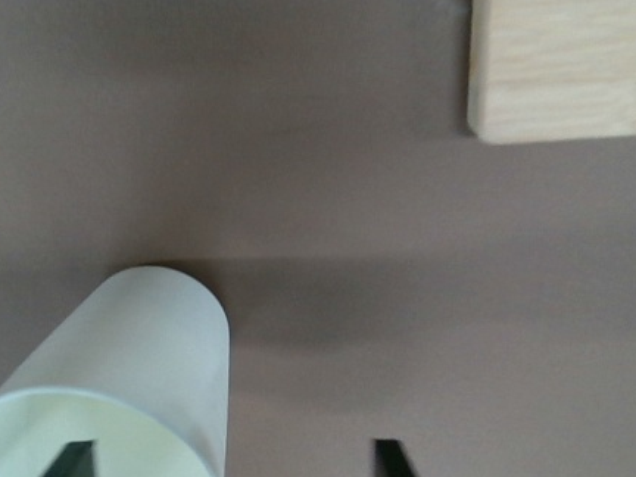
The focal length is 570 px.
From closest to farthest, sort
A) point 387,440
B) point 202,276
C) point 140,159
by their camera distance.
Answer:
point 387,440 → point 140,159 → point 202,276

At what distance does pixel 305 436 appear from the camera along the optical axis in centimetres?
25.1

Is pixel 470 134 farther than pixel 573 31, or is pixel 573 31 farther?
pixel 470 134

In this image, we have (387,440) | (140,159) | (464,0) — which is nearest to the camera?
(387,440)

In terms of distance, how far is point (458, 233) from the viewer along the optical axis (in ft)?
0.678

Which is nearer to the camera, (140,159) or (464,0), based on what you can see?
(464,0)

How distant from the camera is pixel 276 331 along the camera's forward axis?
0.226 m

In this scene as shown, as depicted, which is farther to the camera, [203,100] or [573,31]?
[203,100]

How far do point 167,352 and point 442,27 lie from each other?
0.128 metres

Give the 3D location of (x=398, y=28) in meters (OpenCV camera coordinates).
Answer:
(0.024, -0.064, 0.176)

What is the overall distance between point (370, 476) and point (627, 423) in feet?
0.365

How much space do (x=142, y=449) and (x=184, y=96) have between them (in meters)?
0.123

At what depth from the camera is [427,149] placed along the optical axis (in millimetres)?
193

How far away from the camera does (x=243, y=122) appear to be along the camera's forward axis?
0.618 feet

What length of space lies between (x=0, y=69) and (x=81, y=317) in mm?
86

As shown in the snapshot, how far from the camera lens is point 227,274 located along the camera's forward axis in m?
0.215

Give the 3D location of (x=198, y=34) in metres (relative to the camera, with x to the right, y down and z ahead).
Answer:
(-0.037, -0.064, 0.176)

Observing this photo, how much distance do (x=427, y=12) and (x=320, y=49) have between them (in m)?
0.033

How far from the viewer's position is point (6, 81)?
0.594 feet

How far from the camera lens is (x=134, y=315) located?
17.6 centimetres

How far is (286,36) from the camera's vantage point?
0.579ft

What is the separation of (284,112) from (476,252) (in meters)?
0.085

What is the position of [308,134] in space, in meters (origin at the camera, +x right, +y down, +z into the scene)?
(-0.003, -0.034, 0.190)
